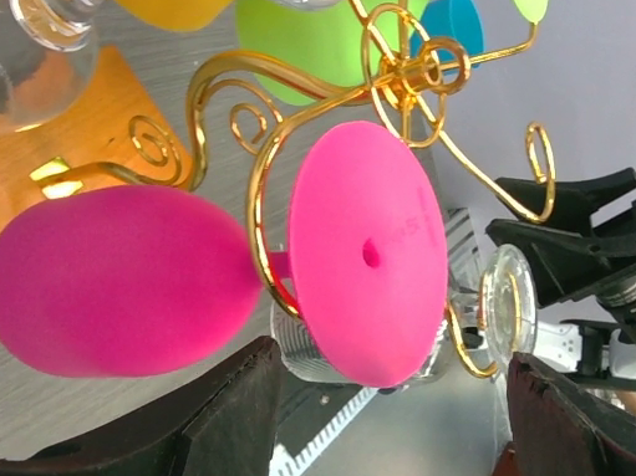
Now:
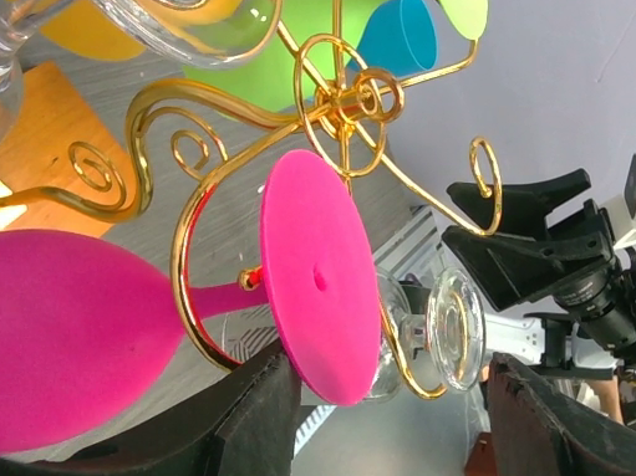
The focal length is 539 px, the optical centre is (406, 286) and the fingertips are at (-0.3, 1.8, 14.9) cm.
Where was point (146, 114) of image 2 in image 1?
[207, 86]
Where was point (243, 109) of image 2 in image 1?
[304, 81]
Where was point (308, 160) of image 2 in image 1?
[367, 129]
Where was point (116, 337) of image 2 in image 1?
[191, 294]
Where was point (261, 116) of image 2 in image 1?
[323, 87]
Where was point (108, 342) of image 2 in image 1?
[184, 298]
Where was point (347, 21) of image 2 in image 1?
out of view
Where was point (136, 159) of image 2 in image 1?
[194, 133]
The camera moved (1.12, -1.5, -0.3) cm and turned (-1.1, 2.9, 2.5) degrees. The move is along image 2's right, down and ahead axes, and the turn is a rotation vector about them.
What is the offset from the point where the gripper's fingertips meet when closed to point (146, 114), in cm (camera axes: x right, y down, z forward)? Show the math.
Match in image 1: (207, 86)
Lens distortion: small
Without the rotation = (207, 86) rotated by (1.1, -2.9, -2.5) degrees = (165, 80)
Parallax in y = 80 - 114 = -34 px
Pixels from centre = 80 - 286 = -206 px
Depth = (focal length * move down - pixels from centre * move ahead) / parallax = (539 * (-1.5) - (-206) * (-0.3)) / (-34) = (-808.5 - 61.8) / (-34) = -870.3 / (-34) = 25.6 cm
Right of the camera ≈ -12.5 cm
Down from the camera ≈ -8.2 cm
Offset = (right, down, depth) - fingertips = (-12.5, -8.2, 25.6) - (-0.3, 1.8, 14.9) = (-12.2, -10.0, 10.7) cm
Between the fingers? no
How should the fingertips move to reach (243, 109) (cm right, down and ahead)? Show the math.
Match in image 1: (304, 81)
Lens distortion: small
Without the rotation = (304, 81) rotated by (1.1, -2.9, -2.5) degrees = (265, 72)
Parallax in y = 72 - 109 = -37 px
Pixels from centre = 72 - 286 = -214 px
Depth = (focal length * move down - pixels from centre * move ahead) / parallax = (539 * (-1.5) - (-214) * (-0.3)) / (-37) = (-808.5 - 64.2) / (-37) = -872.7 / (-37) = 23.6 cm
Right of the camera = (x - centre x) * depth / focal length = (243 - 406) * 23.6 / 539 = -7.1 cm
Down from the camera = (y - centre y) * depth / focal length = (109 - 286) * 23.6 / 539 = -7.7 cm
Offset = (right, down, depth) - fingertips = (-7.1, -7.7, 23.6) - (-0.3, 1.8, 14.9) = (-6.8, -9.5, 8.7) cm
Between the fingers? no
